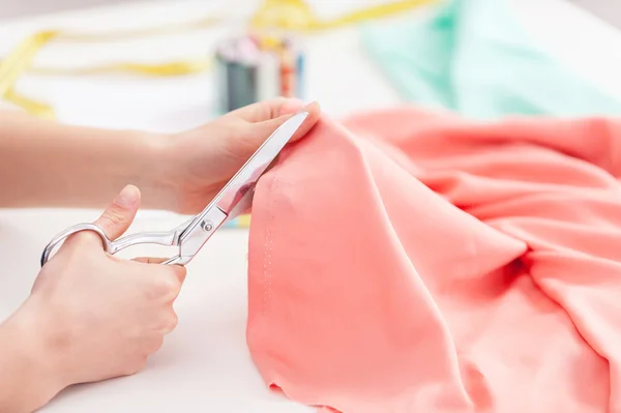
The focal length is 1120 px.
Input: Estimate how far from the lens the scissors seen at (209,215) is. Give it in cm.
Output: Around 74.7 cm.
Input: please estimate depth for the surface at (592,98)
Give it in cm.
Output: 108.3 cm or so.
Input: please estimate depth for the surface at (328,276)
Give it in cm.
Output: About 73.6 cm.
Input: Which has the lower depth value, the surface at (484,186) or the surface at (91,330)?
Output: The surface at (91,330), by the look of it.
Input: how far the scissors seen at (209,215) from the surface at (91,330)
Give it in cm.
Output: It's about 10.9 cm.
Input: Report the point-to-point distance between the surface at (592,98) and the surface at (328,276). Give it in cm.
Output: roughly 46.0 cm
